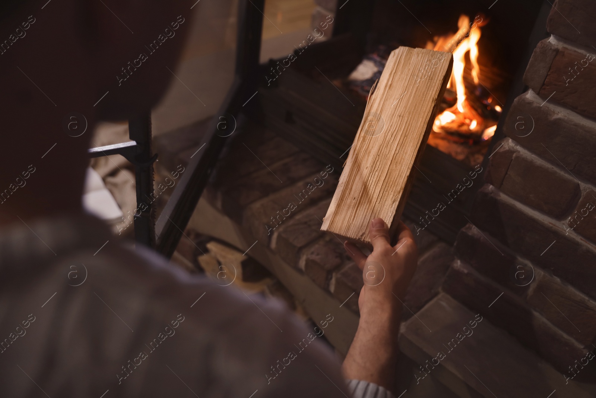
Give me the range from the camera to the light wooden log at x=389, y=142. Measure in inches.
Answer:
28.8 inches
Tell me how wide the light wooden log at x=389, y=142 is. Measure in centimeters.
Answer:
8.1 centimeters
